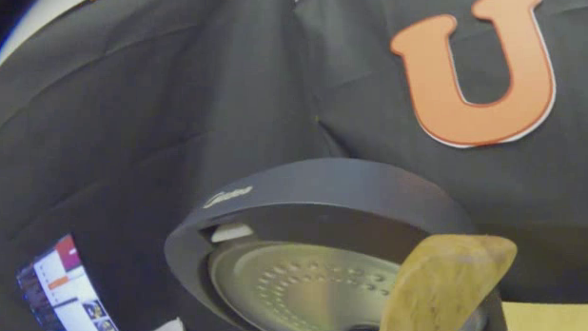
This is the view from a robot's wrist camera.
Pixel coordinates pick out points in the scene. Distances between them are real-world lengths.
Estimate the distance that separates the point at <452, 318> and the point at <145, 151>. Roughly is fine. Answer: 42 inches
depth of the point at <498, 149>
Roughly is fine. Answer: 18 inches
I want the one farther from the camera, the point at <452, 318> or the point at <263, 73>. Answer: the point at <263, 73>
